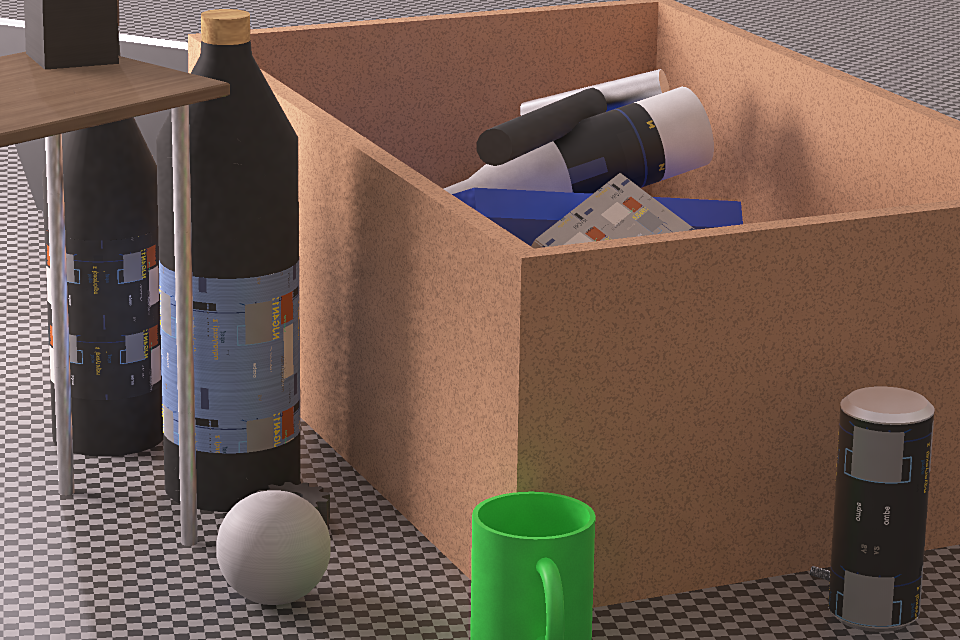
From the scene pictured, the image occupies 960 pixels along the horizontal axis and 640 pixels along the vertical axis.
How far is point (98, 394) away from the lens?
1.790 meters

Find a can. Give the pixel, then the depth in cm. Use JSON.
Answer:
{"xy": [880, 508], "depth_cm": 153.3}

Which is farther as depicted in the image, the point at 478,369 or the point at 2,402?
the point at 2,402

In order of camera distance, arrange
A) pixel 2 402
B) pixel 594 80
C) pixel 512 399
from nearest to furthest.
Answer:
pixel 512 399, pixel 2 402, pixel 594 80

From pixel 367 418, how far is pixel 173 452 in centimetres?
12.8

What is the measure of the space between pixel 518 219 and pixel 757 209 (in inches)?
11.54

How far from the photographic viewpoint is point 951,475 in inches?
65.57

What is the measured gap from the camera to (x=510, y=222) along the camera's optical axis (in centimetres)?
182.6

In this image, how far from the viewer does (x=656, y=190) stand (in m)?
2.196

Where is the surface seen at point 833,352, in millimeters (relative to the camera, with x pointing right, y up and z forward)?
(209, -19, 1602)

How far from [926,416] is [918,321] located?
0.109m

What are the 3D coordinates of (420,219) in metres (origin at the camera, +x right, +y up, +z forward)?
(-0.036, 0.060, 1.630)

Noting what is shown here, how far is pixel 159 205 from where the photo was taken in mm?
1683

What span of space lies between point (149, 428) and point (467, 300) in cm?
33.1

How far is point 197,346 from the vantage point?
1.684 meters

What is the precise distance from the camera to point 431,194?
1616 mm

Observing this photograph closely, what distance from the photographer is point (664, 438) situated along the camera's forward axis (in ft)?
5.157

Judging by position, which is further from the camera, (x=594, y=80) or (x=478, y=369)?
(x=594, y=80)
